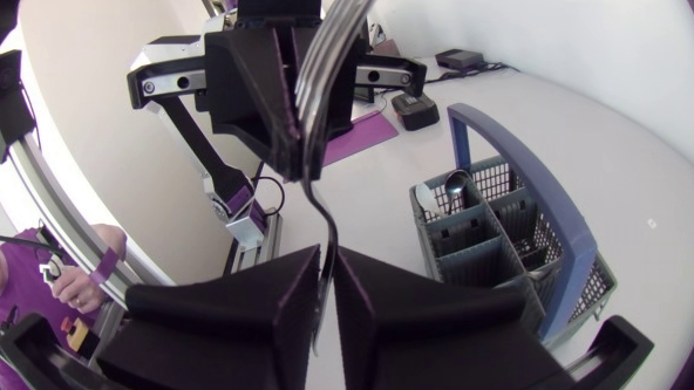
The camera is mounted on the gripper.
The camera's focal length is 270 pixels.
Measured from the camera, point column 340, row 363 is 28.9 cm away.
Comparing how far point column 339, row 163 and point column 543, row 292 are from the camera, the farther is point column 339, row 163.
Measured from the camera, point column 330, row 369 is 28.6 cm away.
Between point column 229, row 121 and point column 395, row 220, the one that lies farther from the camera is point column 395, row 220.
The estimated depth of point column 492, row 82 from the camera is 74.5 cm.
